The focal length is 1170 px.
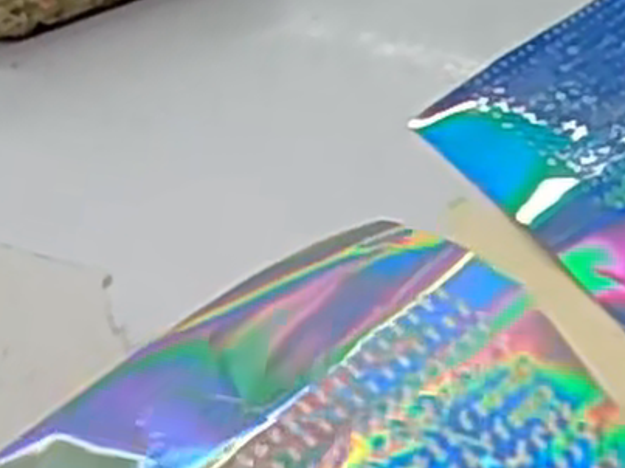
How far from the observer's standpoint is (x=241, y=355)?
0.590 feet

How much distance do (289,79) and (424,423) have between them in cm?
14.8

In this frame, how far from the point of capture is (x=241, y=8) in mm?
308

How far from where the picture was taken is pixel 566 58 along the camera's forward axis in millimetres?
306

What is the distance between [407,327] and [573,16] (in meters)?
0.16

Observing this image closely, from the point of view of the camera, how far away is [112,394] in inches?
7.01

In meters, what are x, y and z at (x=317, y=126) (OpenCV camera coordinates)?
(0.001, -0.027, 0.292)

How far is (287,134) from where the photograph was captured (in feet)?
0.95

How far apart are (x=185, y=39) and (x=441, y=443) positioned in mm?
162

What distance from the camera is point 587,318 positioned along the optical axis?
0.27m

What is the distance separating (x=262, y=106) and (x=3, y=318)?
0.277 feet

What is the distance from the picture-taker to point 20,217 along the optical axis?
27.1cm

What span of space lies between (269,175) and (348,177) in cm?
1.9

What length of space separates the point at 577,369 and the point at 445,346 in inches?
0.72

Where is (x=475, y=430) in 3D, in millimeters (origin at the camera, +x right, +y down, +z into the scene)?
(22, 27, 168)

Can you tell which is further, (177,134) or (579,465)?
(177,134)

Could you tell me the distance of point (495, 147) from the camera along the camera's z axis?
0.29m

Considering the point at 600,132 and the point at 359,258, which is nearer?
the point at 359,258

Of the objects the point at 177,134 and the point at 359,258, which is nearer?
the point at 359,258

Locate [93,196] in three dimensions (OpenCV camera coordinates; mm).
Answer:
(-52, -9, 275)

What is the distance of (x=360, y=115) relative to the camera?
0.967 feet
